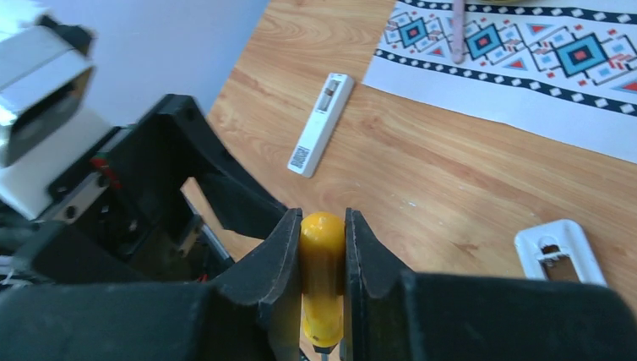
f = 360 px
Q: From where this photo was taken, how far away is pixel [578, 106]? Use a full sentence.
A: Pixel [578, 106] sits 12 in from the camera.
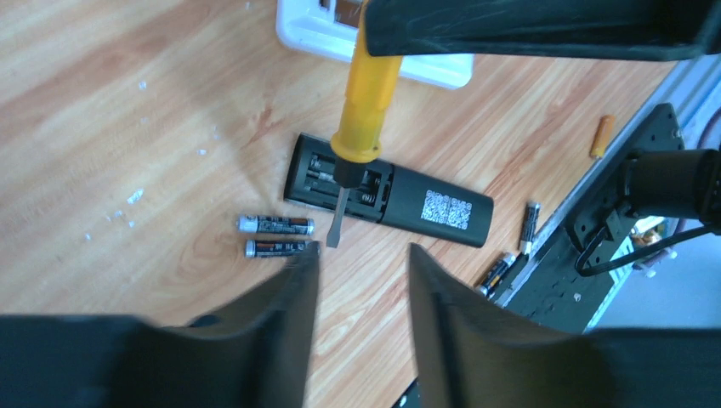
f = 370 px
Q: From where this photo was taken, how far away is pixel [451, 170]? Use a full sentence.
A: Pixel [451, 170] sits 11 in from the camera.
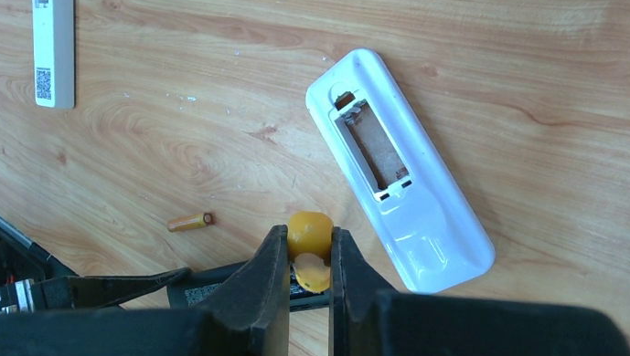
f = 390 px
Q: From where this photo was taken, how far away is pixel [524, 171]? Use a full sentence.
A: Pixel [524, 171] sits 7 in from the camera.
